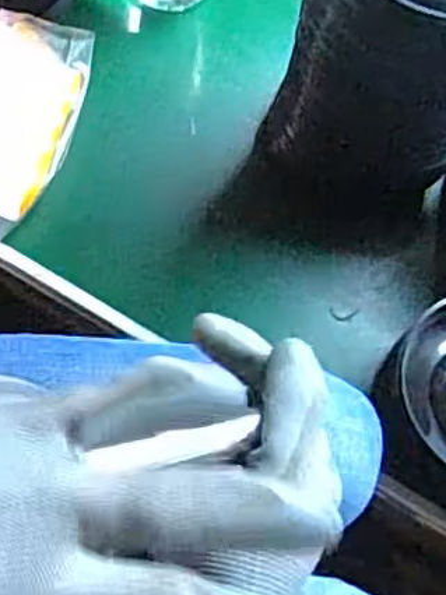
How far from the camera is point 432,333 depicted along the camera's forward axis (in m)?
0.56

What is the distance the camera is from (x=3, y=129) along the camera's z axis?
1.786 ft

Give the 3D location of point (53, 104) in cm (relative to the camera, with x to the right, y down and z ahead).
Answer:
(-11.3, -12.9, 55.5)

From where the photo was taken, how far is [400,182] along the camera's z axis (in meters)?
0.57

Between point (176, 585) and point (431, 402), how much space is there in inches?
14.54

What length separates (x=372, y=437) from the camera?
44.5 cm

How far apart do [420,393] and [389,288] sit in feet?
0.25

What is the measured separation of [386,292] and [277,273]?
7.4 cm

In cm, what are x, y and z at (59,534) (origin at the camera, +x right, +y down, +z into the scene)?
(-3.9, 5.7, 20.1)

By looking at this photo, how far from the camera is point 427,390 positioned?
1.804 ft

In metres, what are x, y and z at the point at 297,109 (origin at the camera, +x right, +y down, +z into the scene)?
(0.048, -0.124, 0.566)

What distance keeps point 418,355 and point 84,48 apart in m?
0.32

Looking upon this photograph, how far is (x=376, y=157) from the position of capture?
56.1cm

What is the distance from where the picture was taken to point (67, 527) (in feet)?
0.66

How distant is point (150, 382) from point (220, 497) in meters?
0.04

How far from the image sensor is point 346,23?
476 millimetres

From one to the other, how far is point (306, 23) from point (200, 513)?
363mm

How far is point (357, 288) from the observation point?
0.58 metres
